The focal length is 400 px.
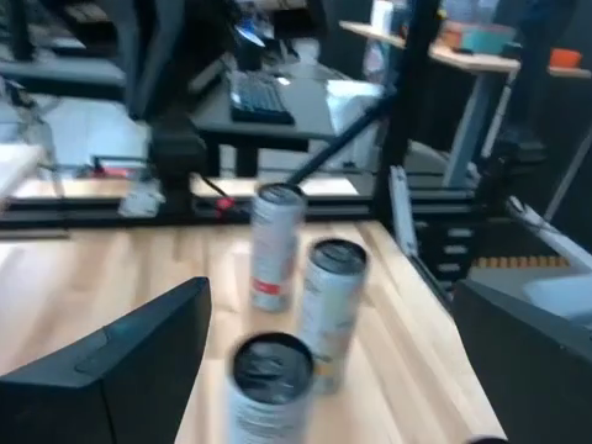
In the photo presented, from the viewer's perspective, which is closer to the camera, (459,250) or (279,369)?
(279,369)

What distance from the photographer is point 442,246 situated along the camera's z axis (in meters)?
0.79

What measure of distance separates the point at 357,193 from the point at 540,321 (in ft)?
2.42

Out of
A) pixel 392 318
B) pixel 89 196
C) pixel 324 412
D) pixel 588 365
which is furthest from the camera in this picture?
pixel 89 196

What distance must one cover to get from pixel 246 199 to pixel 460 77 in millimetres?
2289

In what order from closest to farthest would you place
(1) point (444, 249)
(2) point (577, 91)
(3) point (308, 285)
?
(3) point (308, 285) → (1) point (444, 249) → (2) point (577, 91)

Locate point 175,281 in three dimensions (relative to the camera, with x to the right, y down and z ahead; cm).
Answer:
(-16.1, 8.0, 53.5)

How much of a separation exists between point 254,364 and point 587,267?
8.694 ft

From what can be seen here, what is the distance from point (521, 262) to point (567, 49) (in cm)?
119.6

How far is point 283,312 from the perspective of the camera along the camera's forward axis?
50.5cm

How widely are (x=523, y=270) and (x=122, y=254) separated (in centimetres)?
224.1

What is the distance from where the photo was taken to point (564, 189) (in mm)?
2401

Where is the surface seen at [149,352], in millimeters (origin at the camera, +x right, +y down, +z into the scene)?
(-26, 23, 71)

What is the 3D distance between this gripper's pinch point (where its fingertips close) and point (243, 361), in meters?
0.16

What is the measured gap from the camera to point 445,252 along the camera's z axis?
2.621 feet

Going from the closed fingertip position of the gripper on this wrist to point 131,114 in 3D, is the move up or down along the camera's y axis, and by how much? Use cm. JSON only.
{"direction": "up", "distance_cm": 8.0}

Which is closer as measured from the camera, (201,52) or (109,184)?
(201,52)

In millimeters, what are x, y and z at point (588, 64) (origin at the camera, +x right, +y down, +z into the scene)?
(1566, -841, 2116)

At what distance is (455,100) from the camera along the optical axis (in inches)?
102.09

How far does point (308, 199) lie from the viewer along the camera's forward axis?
74.5 centimetres

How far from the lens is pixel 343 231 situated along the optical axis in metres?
0.70

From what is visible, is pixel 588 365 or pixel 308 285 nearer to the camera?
pixel 588 365

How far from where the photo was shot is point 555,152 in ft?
7.87

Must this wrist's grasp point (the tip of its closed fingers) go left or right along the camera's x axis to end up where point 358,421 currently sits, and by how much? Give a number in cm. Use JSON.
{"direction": "right", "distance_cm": 5.0}

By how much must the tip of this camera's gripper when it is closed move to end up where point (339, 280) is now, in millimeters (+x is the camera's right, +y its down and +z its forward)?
(26, 29, 227)

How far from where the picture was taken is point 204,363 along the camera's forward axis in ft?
1.40

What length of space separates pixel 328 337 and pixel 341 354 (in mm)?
31
